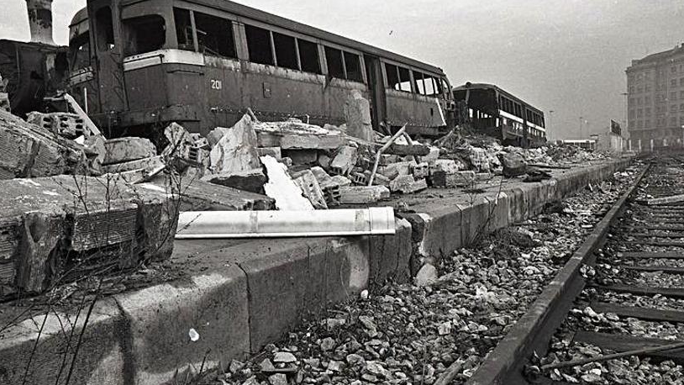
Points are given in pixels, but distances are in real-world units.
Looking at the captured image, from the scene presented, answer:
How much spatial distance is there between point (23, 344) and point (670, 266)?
5266 mm

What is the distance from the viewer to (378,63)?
13752 mm

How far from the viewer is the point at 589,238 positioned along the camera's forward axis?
557 centimetres

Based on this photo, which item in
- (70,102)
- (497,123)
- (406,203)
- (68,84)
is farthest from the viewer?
(497,123)

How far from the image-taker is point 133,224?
2.36 m

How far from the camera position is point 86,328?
6.01 ft

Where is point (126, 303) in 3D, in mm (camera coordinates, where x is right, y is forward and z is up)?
(-857, 2025, -443)

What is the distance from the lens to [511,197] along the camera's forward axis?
6749 mm

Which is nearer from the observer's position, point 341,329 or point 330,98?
point 341,329

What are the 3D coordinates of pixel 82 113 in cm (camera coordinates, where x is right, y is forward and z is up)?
(-416, 819, 127)

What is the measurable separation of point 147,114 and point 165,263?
6525 mm

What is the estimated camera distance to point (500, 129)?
2339 cm

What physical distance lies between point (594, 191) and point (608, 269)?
28.8 feet

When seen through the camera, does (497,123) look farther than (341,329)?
Yes

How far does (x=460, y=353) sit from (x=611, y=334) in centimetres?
103

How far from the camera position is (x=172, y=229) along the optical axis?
2.69m

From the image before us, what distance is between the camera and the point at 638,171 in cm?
1998

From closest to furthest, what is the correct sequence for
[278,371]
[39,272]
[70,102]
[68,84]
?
[39,272]
[278,371]
[70,102]
[68,84]

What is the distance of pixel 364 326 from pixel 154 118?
21.6 ft

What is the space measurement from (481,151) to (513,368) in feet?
33.2

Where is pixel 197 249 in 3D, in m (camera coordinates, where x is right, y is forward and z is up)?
(-0.90, 3.15, -0.35)

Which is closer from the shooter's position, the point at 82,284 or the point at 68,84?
the point at 82,284

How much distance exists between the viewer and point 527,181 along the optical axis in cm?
921
